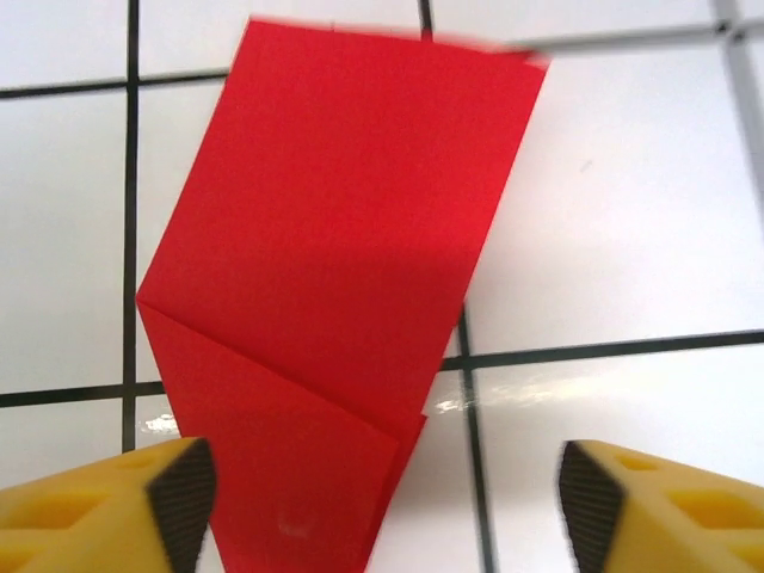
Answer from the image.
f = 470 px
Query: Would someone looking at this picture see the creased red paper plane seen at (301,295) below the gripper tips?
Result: No
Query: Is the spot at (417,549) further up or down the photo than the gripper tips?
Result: Down
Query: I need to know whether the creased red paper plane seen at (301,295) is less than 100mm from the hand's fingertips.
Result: Yes
